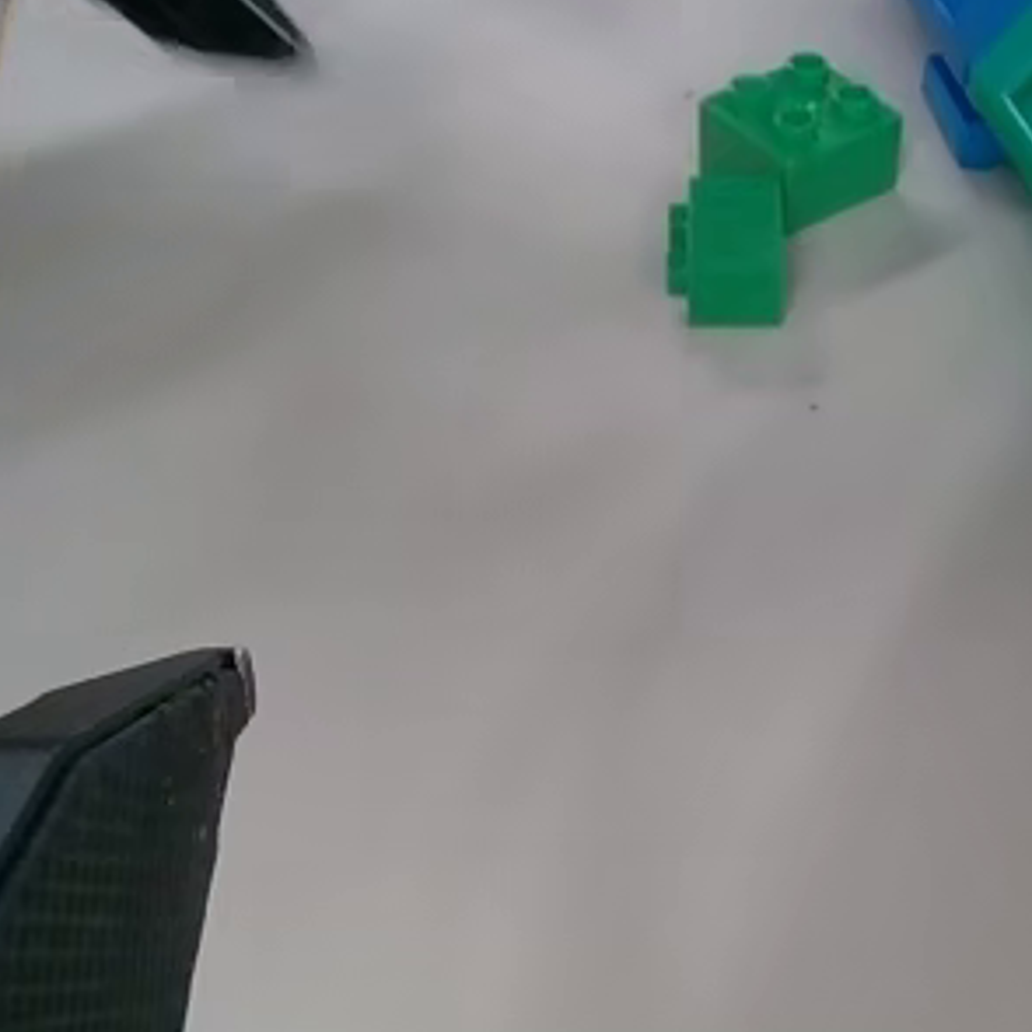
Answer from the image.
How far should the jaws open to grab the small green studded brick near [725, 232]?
approximately 24 millimeters
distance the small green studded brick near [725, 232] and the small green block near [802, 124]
approximately 37 millimeters
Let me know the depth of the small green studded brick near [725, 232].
approximately 285 millimeters
